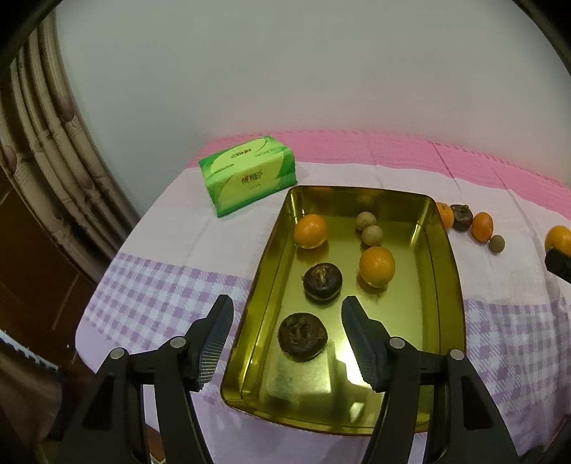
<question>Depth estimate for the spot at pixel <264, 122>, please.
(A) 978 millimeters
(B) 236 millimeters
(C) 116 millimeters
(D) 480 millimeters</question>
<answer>D</answer>
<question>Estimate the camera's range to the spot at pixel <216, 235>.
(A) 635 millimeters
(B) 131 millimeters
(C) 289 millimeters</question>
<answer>C</answer>
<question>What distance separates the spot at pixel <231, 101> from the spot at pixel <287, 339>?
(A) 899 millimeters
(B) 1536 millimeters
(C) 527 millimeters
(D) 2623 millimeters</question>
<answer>C</answer>
